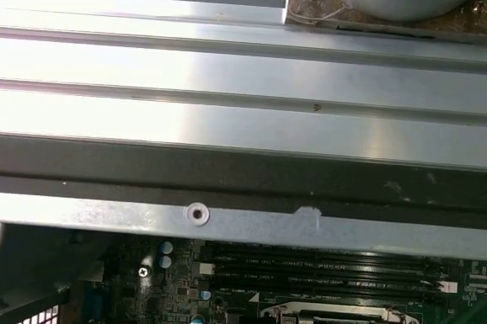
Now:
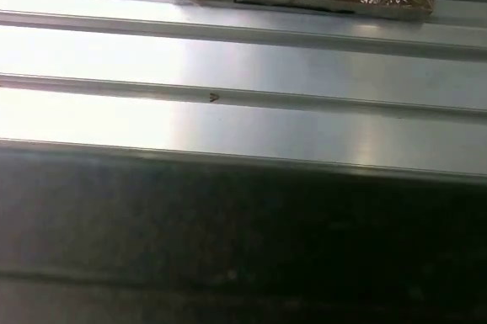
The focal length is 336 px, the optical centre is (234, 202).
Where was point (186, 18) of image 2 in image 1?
[296, 42]
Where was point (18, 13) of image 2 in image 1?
[158, 37]
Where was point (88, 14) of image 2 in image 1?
[215, 38]
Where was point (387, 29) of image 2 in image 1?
[461, 52]
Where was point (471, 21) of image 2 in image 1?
out of view
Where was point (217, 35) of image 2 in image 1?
[322, 56]
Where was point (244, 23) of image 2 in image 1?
[344, 46]
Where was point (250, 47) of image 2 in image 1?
[349, 66]
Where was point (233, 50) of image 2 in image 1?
[336, 69]
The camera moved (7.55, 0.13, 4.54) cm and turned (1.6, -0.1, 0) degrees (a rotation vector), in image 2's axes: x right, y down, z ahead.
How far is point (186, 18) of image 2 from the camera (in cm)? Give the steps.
Match in image 1: (296, 42)
Lens distortion: small
Corrected for the turn = (296, 42) rotated by (-1.6, 0.1, 0) degrees = (296, 53)
Shift in x = 296 - 186 = 110 px
Pixels from centre = 296 - 234 = 62 px
Depth = (focal length * move right - pixels from centre * move ahead) / shift = (336 * 7.55 - 62 * 4.54) / 110 = (2536.8 - 281.48) / 110 = 2255.32 / 110 = 20.5 cm
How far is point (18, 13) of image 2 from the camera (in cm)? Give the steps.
Match in image 1: (158, 37)
Lens distortion: small
Corrected for the turn = (158, 37) rotated by (-1.6, 0.1, 0) degrees = (160, 49)
Shift in x = 160 - 18 = 142 px
Pixels from centre = 160 - 234 = -74 px
Depth = (focal length * move right - pixels from centre * move ahead) / shift = (336 * 7.55 - (-74) * 4.54) / 142 = (2536.8 - (-335.96)) / 142 = 2872.76 / 142 = 20.2 cm
